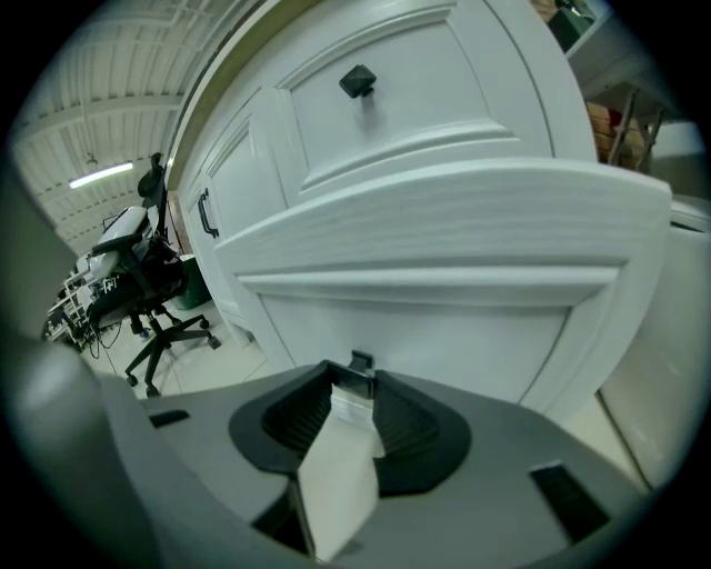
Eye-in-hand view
From the lens, the surface at (213, 245) is about 38.2 centimeters away.
From the camera's viewpoint, the closer of the surface at (259, 216) and the surface at (327, 365) is the surface at (327, 365).
The depth of the surface at (217, 320) minus the depth of the surface at (411, 408) comes out to 97.1 centimeters.
Measured from the camera, the surface at (386, 129) is 12.1 centimeters away.
In this image, the depth of the surface at (439, 163) is roughly 11.2 centimeters.
The direct distance between the surface at (217, 320) and the surface at (386, 129) works out to 147.2 centimeters.
